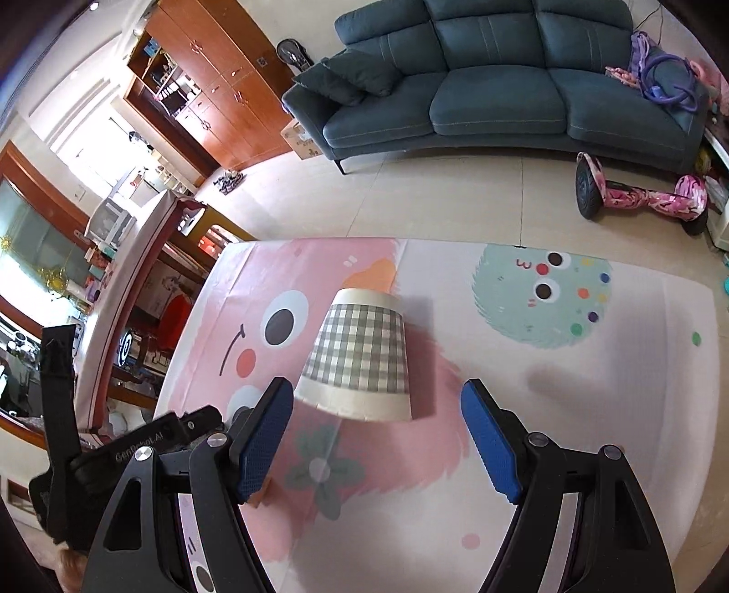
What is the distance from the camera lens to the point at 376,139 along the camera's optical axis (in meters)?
1.214

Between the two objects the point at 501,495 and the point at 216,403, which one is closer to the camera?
the point at 501,495

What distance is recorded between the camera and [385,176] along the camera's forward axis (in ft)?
4.487

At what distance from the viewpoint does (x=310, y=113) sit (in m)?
1.219

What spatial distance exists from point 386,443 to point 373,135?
1397 mm

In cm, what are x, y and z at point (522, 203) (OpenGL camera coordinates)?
(59.9, 44.1, -95.5)

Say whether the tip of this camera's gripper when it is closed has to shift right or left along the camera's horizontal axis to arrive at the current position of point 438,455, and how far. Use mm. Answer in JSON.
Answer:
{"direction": "right", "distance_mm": 46}

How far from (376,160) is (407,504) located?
1.670 meters

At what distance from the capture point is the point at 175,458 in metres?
0.068

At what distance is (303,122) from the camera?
127.2 cm

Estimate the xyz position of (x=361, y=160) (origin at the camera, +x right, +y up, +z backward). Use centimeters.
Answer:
(-7.8, 93.8, -153.9)

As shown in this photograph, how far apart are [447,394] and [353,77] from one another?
157.0 cm

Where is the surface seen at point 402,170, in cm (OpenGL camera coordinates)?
(14.7, 75.3, -133.8)

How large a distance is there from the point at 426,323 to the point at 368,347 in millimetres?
63

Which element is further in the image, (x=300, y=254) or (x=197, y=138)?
(x=197, y=138)

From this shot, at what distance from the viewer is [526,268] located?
215 mm

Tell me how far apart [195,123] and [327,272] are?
3203 mm

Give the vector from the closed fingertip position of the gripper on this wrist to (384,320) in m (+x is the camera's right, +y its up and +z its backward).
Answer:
(0.006, 0.031, -0.079)

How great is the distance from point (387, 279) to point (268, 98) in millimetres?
2371

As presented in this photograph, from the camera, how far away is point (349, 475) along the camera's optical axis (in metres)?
0.203

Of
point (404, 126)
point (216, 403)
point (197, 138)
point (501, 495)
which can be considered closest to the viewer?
point (501, 495)

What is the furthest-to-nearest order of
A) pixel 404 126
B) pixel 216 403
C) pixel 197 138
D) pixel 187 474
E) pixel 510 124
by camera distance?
1. pixel 197 138
2. pixel 404 126
3. pixel 510 124
4. pixel 216 403
5. pixel 187 474

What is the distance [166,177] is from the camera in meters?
2.903

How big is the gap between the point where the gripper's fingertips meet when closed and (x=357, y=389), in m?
0.057

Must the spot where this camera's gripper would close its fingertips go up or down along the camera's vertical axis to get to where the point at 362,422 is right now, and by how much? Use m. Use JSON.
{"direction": "down", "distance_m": 0.054}

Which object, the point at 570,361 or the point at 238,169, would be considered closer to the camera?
the point at 570,361

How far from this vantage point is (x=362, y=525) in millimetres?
179
